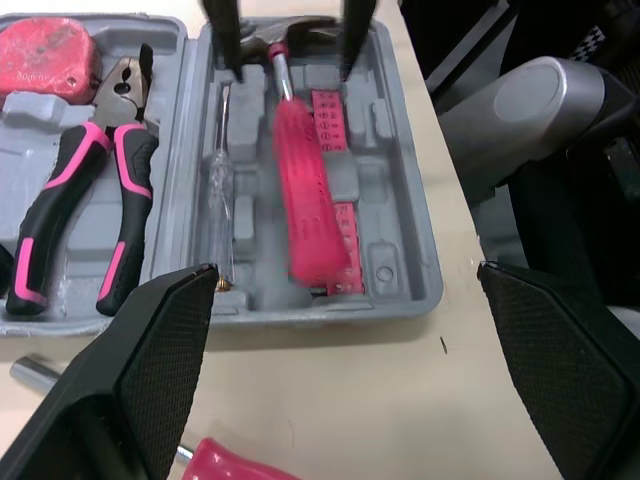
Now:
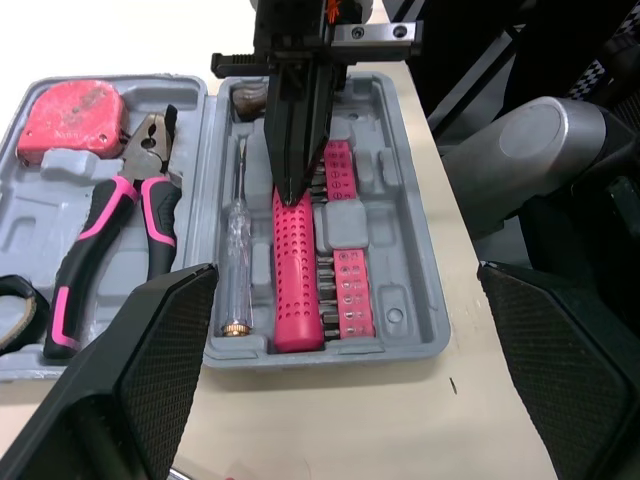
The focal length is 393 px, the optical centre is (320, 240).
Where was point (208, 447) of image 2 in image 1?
hidden
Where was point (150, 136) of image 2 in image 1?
[124, 81]
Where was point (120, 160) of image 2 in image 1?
[91, 106]
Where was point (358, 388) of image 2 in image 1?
[345, 347]
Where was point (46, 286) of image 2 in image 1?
[9, 238]
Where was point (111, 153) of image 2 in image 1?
[81, 99]
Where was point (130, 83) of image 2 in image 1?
[102, 23]
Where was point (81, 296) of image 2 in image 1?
[48, 249]
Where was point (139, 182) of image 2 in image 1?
[112, 129]
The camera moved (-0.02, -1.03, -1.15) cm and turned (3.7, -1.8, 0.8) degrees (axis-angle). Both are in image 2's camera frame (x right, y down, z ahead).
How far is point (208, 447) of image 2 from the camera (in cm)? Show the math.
In image 1: hidden, so can't triangulate
Depth by eye ≈ 16.9 cm
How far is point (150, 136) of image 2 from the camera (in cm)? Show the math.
In image 1: (124, 81)
Lens distortion: small
Corrected for the turn = (124, 81) rotated by (-3.7, 1.8, -0.8) degrees = (142, 114)
Parallax in y = 114 - 136 = -22 px
Pixels from centre = 114 - 240 = -126 px
Depth = (focal length * move down - pixels from centre * move ahead) / parallax = (393 * (-1.03) - (-126) * (-1.15)) / (-22) = (-404.79 - 144.9) / (-22) = -549.69 / (-22) = 25.0 cm
